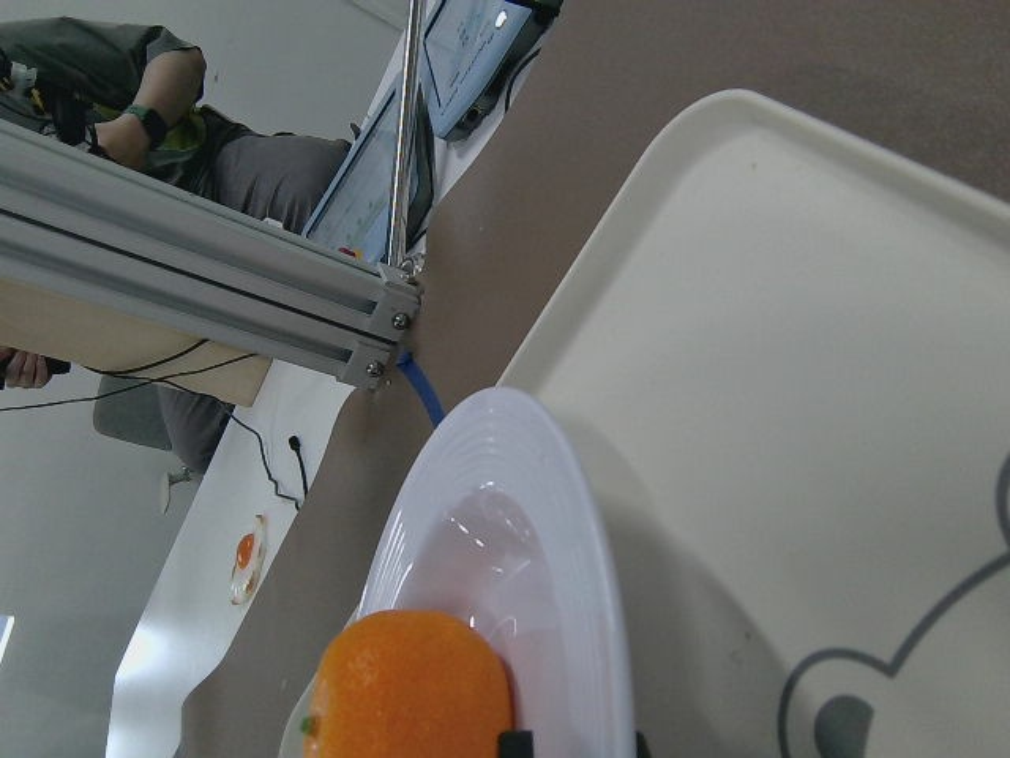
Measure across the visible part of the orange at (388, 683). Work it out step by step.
Actual span: about 5.2 cm
Edges: (316, 683), (507, 683)
Span in pixels = 507 - 316 = 191 px
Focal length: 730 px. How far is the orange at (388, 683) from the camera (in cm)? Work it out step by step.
Distance = focal length * actual span / span in pixels = 730 * 5.2 / 191 = 19.9 cm
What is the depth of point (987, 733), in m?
0.14
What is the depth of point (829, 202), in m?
0.20
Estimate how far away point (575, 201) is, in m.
0.31
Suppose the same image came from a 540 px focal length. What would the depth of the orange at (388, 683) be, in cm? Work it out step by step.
Distance = focal length * actual span / span in pixels = 540 * 5.2 / 191 = 14.7 cm
